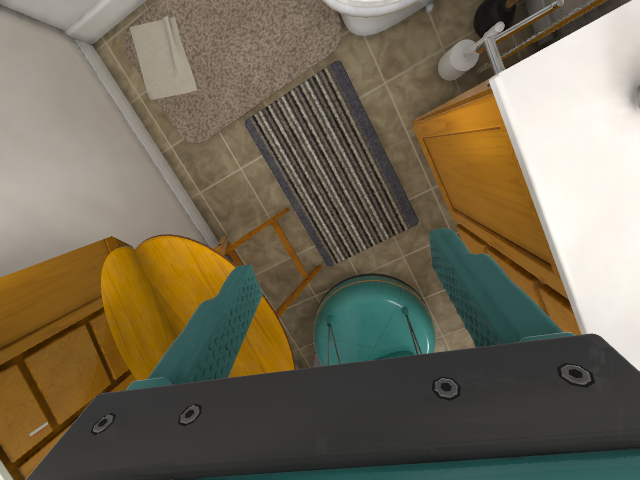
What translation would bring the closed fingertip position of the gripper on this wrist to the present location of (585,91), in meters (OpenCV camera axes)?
(0.318, -0.196, 0.218)

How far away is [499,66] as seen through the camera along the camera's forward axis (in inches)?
20.17

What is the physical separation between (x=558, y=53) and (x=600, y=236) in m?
0.25

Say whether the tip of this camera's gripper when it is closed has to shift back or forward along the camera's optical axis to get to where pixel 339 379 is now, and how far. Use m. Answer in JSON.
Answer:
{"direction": "back", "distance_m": 0.092}

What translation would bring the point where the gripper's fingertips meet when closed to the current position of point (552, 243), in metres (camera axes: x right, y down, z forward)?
(0.326, -0.008, 0.280)

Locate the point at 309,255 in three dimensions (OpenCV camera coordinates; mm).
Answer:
(-49, 73, 1408)

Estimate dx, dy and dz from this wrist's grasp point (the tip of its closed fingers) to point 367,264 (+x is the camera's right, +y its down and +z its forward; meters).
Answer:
(0.211, 0.101, 1.241)

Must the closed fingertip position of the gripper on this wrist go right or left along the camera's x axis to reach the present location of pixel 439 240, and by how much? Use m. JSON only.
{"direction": "right", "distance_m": 0.042}

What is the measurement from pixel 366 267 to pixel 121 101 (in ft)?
4.14

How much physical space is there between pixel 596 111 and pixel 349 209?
965mm

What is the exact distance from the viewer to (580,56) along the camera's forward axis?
0.36 m

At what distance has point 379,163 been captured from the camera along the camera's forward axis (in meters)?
1.25

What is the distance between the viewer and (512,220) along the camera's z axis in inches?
24.45

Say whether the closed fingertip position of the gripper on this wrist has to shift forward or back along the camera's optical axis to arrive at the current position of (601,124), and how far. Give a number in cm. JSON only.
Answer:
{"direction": "forward", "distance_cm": 22.6}

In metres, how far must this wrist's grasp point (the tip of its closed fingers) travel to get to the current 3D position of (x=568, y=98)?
0.42

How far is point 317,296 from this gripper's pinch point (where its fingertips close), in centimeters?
134.1

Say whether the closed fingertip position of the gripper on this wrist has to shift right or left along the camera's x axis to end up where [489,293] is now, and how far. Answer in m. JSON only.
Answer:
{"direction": "right", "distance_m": 0.041}

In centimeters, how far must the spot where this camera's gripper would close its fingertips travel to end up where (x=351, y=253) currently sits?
122.9

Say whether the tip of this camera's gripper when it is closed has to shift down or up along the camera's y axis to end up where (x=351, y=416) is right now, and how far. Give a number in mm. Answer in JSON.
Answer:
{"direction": "down", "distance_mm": 18}

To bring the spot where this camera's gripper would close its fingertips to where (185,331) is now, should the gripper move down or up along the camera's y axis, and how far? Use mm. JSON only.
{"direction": "down", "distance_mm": 22}
